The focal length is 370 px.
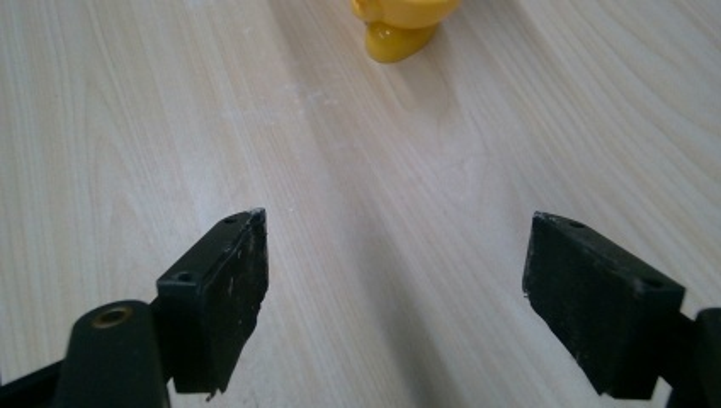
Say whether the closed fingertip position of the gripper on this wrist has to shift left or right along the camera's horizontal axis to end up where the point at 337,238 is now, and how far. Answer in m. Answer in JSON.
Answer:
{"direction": "left", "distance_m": 0.020}

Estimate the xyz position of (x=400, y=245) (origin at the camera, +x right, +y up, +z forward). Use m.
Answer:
(0.020, -0.020, 0.179)

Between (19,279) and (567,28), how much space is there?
12.78 inches

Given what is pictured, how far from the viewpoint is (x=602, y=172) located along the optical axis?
0.603 ft

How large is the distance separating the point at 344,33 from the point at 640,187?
0.588 feet

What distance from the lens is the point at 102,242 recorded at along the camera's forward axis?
0.189 meters

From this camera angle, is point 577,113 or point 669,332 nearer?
point 669,332

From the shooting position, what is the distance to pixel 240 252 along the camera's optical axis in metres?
0.081

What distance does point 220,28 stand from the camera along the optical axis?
22.8 centimetres

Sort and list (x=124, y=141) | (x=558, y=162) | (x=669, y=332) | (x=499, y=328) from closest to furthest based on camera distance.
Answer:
(x=669, y=332)
(x=499, y=328)
(x=558, y=162)
(x=124, y=141)

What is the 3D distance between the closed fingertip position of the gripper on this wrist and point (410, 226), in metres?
0.071

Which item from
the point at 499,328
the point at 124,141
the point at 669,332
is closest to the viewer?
the point at 669,332

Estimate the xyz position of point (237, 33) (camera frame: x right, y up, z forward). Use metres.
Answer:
(-0.075, 0.106, 0.226)

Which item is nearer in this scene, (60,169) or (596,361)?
(596,361)

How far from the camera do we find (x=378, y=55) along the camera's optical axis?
0.207 metres

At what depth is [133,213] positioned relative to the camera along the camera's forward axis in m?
0.193

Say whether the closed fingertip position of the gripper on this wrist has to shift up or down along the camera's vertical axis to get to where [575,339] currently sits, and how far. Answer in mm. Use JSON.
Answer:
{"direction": "down", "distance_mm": 21}

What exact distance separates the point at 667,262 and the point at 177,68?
0.278 meters

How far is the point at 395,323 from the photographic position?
0.168 meters

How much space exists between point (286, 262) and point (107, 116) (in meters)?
0.140

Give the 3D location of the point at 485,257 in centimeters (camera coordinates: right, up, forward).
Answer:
(6.0, -2.5, 17.5)

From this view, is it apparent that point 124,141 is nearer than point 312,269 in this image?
No

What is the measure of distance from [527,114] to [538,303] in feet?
0.436

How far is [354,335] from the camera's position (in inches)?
6.62

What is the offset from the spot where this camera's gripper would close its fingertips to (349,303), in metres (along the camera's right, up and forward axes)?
(-0.013, -0.038, 0.060)

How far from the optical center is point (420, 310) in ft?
0.556

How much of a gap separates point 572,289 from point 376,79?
16.1 cm
